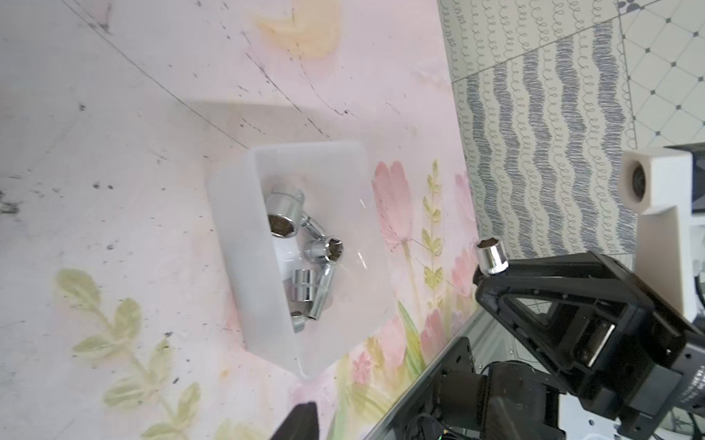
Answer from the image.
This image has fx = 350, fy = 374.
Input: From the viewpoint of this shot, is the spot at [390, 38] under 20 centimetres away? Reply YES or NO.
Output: NO.
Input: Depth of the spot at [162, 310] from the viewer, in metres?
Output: 0.246 metres.
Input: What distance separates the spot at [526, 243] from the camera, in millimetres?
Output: 652 millimetres.
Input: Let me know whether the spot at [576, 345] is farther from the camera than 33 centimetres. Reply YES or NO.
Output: NO.
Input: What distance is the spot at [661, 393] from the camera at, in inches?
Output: 6.0 inches.
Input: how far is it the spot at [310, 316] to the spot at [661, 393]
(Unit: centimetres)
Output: 24.7 centimetres.
